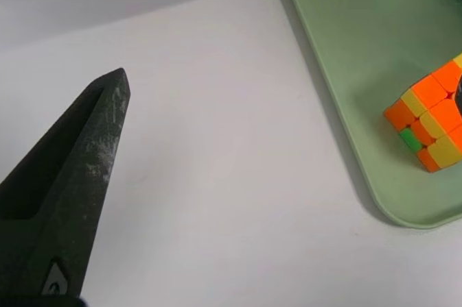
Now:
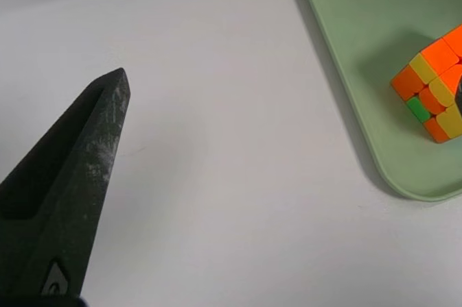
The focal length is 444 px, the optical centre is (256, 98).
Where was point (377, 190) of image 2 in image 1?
[371, 217]
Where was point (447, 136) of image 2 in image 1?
[438, 166]
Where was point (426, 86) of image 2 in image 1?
[417, 118]
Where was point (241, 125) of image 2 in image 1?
[243, 154]
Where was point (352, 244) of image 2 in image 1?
[348, 269]
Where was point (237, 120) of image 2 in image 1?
[238, 149]
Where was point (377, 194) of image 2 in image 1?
[371, 220]
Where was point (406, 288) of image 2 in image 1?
out of view
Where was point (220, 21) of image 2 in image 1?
[223, 55]
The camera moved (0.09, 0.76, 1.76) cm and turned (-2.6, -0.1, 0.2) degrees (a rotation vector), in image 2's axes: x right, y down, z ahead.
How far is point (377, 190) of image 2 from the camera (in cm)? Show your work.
Same point in image 1: (371, 217)
Lens distortion: small
With the camera's turn undone = (371, 217) rotated by (2.6, 0.1, -0.2) degrees = (371, 195)
Shift in x = 371 - 377 = -6 px, too small to triangulate
Depth ≈ 29.6 cm
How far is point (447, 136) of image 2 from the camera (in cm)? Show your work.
Same point in image 1: (438, 166)
Lens distortion: small
With the camera's turn undone = (438, 166) rotated by (2.6, 0.1, -0.2) degrees = (438, 145)
Shift in x = 438 - 447 = -9 px, too small to triangulate
Depth ≈ 28.9 cm
